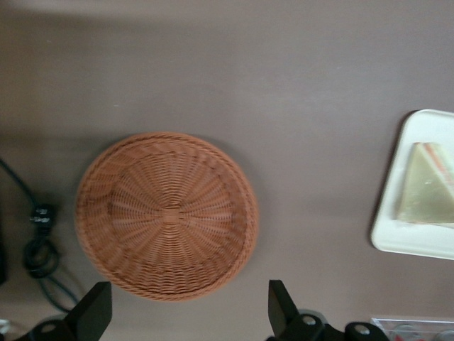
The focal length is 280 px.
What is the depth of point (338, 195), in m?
0.500
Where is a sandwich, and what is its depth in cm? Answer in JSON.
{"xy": [425, 185], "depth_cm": 49.6}
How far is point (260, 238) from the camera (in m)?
0.514
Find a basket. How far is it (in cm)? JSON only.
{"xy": [167, 213], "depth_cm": 48.0}
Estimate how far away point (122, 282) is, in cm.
46.0
